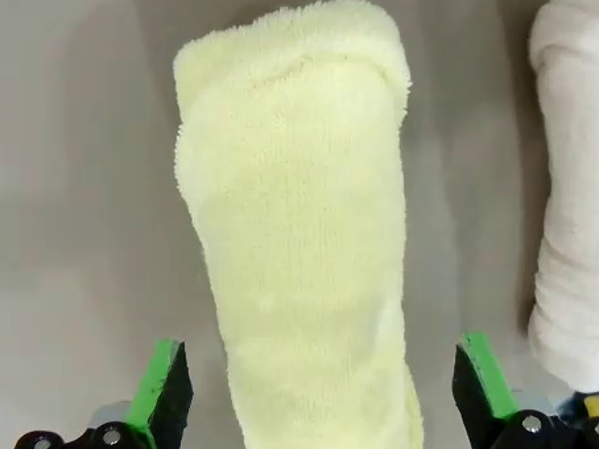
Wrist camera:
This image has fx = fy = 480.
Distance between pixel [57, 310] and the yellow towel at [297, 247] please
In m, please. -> ~0.128m
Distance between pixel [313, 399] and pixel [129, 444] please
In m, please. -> ~0.086m
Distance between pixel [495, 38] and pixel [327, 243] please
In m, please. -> ~0.151m
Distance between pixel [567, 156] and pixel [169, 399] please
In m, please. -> ~0.196m
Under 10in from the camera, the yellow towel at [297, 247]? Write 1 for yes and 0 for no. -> 1
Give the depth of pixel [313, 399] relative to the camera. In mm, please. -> Roughly 164mm.
